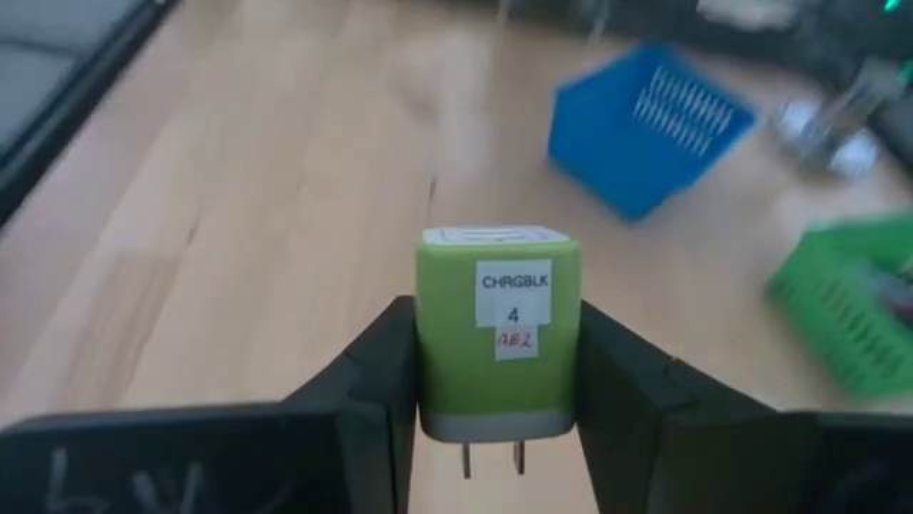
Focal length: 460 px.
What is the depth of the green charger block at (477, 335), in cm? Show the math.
Actual span ≈ 3.0 cm
Edge pixels: (420, 335), (577, 335)
Span in pixels = 577 − 420 = 157 px
Distance = focal length × actual span ÷ span in pixels = 460 × 3.0 ÷ 157 = 8.8 cm
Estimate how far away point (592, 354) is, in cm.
8.8
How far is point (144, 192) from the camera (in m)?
0.28
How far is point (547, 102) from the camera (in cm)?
42.1
